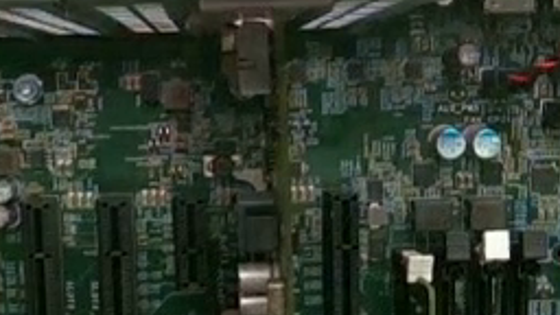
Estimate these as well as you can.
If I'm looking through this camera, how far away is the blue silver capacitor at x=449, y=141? 9.1 inches
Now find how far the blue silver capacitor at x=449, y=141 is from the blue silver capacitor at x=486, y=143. 0.4 inches
